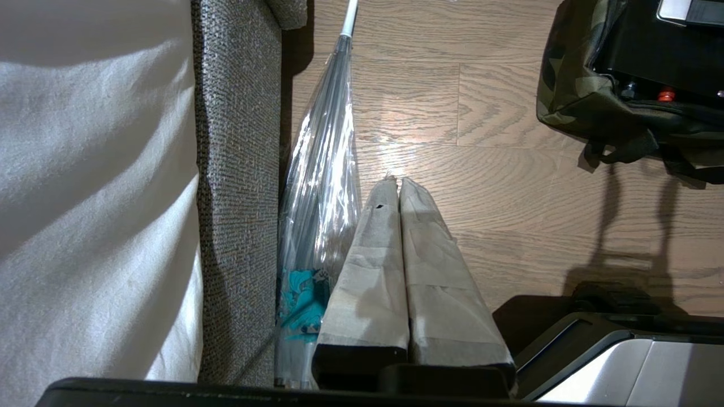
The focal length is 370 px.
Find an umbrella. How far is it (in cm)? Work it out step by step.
Position in the image: (320, 201)
Opposite edges: (284, 192), (358, 195)
Apparent span = √((358 - 284)² + (195 - 192)²) = 74 px
Physical span ≈ 11.1 cm
Distance from the camera = focal length · physical span / apparent span = 370 · 11.1 / 74 = 55.5 cm
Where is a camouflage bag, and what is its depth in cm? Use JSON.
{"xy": [647, 128], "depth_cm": 45.4}
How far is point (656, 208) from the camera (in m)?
0.578
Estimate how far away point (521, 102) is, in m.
0.582
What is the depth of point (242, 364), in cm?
35.4
